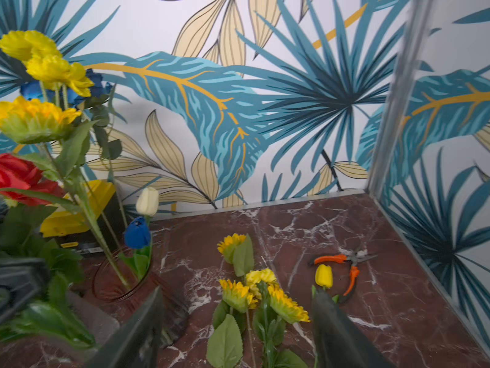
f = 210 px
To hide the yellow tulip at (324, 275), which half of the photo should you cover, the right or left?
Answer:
Right
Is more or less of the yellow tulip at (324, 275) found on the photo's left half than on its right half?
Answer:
Less
